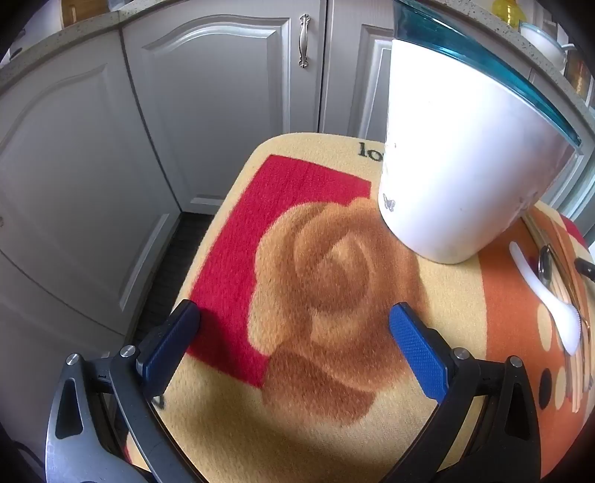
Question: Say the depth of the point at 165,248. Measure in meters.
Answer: 0.670 meters

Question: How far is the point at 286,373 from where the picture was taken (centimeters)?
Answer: 9.2 centimeters

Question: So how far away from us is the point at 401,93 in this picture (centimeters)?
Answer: 7.8 centimeters

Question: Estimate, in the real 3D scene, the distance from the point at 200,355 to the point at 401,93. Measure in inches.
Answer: 6.0 inches

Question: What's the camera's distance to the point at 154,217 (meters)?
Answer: 0.594 meters

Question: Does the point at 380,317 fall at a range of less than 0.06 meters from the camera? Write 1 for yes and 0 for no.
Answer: 0

